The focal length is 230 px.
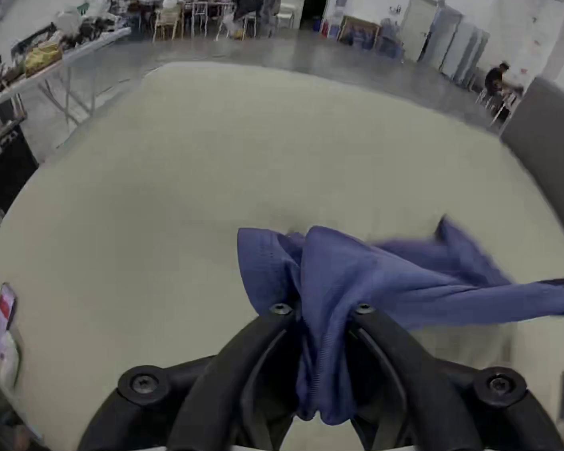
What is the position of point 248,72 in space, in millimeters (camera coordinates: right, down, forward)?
(-177, -673, 862)

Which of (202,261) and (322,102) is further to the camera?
(322,102)

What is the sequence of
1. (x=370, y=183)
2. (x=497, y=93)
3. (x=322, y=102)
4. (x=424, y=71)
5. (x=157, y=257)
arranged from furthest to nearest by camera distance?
(x=424, y=71) → (x=497, y=93) → (x=322, y=102) → (x=370, y=183) → (x=157, y=257)

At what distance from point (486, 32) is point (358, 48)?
3.50m

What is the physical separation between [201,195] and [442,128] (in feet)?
3.26

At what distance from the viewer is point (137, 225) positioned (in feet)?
1.24

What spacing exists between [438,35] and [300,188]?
769.2 centimetres

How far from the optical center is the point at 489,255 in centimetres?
38.4

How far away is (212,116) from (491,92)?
5463 millimetres

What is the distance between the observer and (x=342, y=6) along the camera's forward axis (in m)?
3.75

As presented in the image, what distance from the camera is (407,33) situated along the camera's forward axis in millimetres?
3932

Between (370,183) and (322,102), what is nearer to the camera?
(370,183)

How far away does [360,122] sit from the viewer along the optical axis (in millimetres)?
673

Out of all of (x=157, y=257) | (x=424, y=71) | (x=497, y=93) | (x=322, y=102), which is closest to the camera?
(x=157, y=257)

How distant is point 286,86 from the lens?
0.79 meters

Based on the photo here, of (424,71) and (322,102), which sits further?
(424,71)

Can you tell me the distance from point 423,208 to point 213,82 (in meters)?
0.87

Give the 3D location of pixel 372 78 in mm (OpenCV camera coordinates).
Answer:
(1291, -2174, 2681)

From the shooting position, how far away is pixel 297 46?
3267 millimetres

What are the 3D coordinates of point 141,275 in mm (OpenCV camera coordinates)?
(-230, 86, 328)

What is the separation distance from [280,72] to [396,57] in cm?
549.9

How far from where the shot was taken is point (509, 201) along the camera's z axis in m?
0.51

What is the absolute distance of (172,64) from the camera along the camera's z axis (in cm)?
89.7
